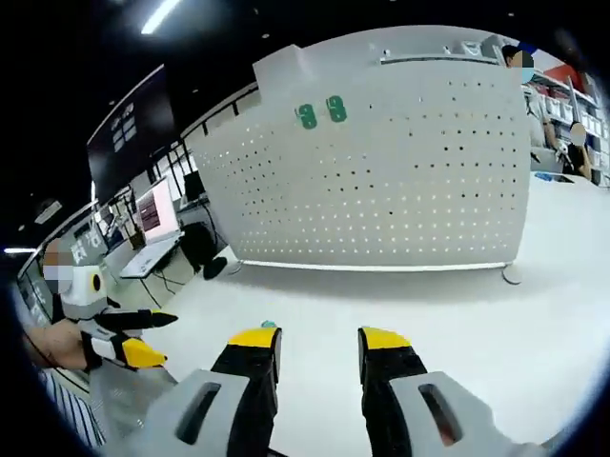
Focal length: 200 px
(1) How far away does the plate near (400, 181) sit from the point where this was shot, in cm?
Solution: Somewhere near 29.2 cm.
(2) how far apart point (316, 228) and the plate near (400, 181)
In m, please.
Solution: Approximately 0.187 m.
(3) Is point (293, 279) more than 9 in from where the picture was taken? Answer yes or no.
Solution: yes
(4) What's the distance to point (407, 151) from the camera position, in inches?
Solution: Estimated at 10.4 in.
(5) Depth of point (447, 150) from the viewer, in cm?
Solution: 23.6 cm, roughly.
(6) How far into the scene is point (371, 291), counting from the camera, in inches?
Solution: Approximately 13.8 in.
